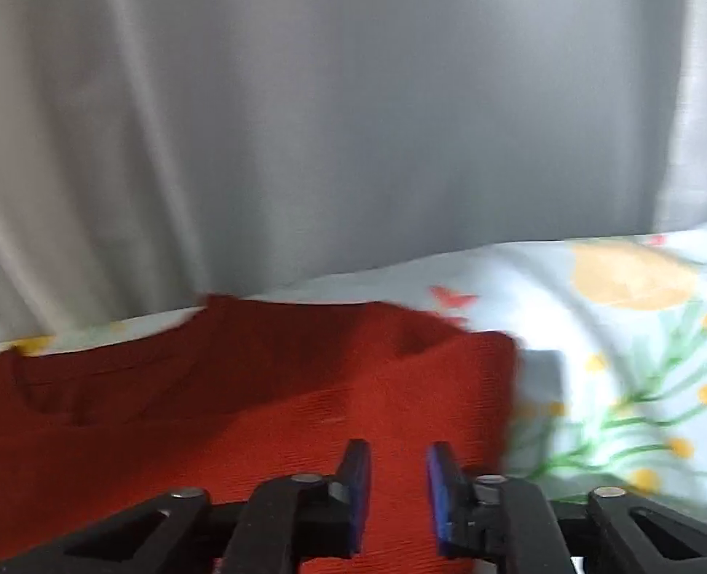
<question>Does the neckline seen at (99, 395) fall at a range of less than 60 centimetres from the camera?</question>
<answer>yes</answer>
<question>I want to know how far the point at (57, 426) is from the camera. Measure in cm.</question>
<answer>Somewhere near 26.7 centimetres.</answer>
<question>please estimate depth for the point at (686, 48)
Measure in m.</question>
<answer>0.277 metres from the camera.</answer>
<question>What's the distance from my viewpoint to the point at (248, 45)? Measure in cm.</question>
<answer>29.6 centimetres, roughly.</answer>
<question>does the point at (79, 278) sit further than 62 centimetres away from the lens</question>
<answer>no</answer>
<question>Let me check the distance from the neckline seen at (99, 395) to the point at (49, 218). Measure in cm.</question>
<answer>About 15.4 centimetres, straight-line.</answer>
